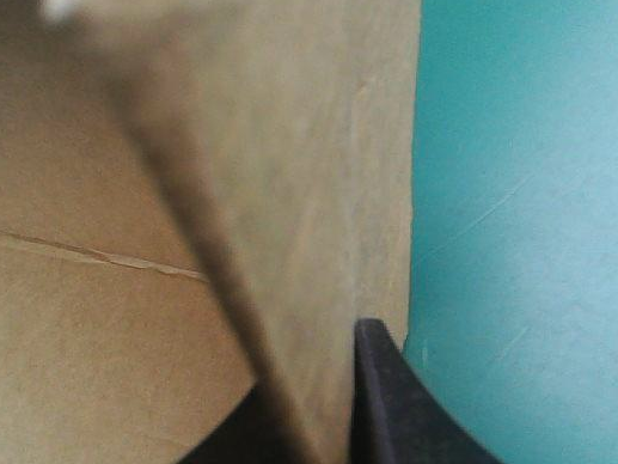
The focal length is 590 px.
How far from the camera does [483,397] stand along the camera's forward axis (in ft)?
0.684

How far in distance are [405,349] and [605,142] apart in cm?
10.9

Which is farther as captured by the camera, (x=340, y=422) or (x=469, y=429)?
(x=469, y=429)

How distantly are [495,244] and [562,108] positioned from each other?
6.2 centimetres

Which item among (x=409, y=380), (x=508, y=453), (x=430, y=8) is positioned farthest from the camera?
(x=430, y=8)

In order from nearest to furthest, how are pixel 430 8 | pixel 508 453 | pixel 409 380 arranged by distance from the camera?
pixel 409 380
pixel 508 453
pixel 430 8

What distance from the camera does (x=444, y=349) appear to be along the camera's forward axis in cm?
21.7

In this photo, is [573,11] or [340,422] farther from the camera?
[573,11]

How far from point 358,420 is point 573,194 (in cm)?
15.9

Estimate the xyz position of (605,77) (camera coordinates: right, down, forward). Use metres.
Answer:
(0.116, -0.061, 0.227)

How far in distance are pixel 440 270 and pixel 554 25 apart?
0.114 meters

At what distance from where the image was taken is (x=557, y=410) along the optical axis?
200mm

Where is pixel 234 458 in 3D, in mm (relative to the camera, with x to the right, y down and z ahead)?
(-9, 27, 73)

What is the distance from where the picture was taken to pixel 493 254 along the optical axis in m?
0.221

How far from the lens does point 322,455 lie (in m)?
0.083

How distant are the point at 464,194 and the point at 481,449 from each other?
166 mm

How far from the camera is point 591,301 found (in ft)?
0.676

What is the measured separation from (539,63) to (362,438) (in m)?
0.198

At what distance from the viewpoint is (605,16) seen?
23.5 cm

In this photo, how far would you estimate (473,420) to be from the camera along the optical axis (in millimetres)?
208

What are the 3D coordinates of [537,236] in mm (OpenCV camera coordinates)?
(85, 2, 218)

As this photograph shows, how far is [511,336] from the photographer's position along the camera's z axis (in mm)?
211

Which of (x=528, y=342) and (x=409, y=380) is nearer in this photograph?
(x=409, y=380)
